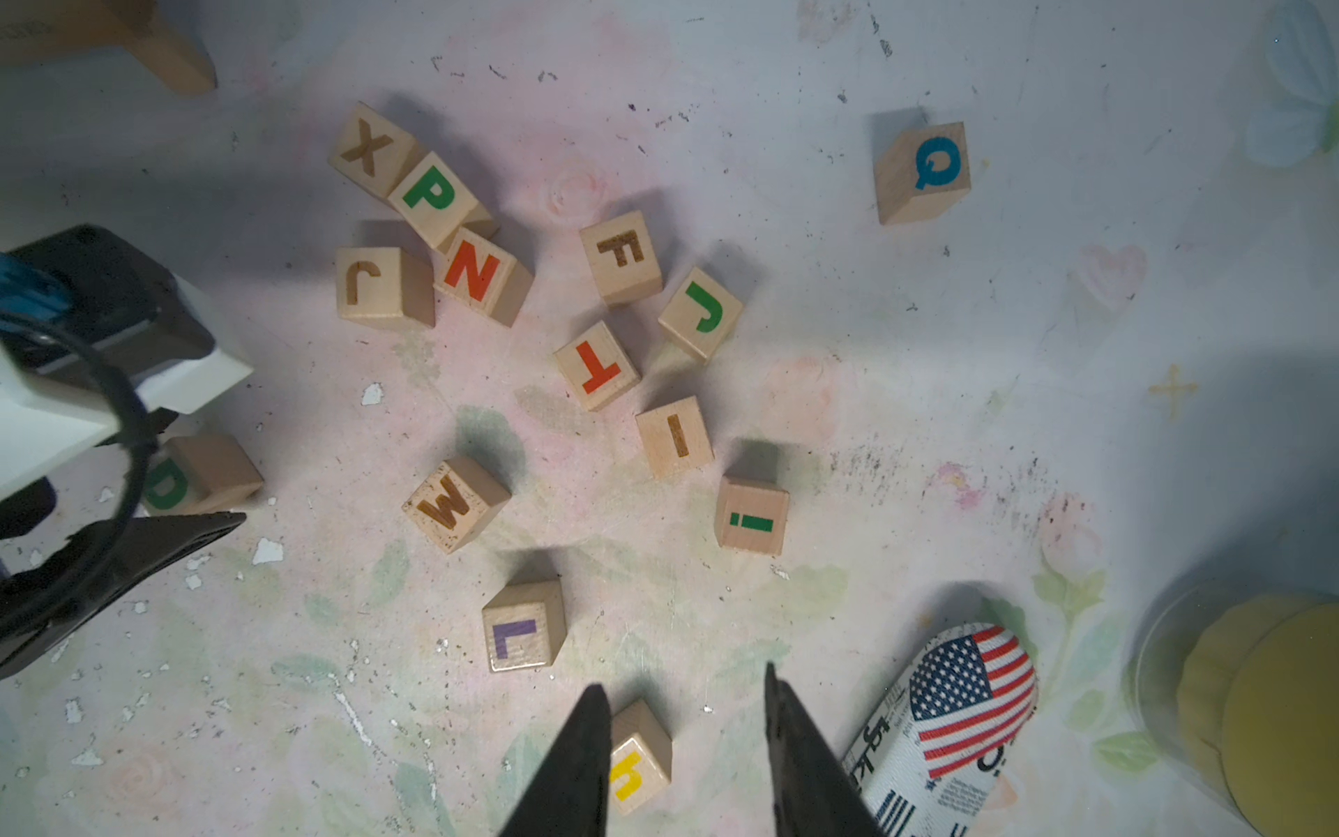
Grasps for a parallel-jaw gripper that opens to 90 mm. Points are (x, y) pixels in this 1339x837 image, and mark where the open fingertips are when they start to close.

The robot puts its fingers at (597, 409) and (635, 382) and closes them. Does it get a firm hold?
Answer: No

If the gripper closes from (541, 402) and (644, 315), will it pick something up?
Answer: Yes

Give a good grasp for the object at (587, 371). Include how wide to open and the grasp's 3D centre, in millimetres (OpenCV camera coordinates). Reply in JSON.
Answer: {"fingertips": [[559, 401], [644, 340]], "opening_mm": 52, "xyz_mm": [-38, -29, 238]}

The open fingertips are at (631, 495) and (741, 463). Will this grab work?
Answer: No

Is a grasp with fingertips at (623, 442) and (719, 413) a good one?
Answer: Yes

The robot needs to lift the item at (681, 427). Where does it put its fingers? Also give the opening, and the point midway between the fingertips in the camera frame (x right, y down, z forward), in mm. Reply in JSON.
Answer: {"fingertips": [[626, 454], [722, 418]], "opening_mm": 52, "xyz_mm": [-1, 2, 240]}

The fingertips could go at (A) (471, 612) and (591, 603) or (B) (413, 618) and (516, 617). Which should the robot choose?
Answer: A

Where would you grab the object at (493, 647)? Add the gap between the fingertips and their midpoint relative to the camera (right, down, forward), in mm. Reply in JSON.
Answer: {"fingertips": [[470, 613], [593, 611]], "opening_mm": 63, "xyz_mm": [-74, 86, 241]}

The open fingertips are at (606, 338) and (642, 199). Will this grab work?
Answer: No

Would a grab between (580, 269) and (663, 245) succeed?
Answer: Yes

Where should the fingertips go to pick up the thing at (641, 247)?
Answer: [[575, 286], [674, 252]]

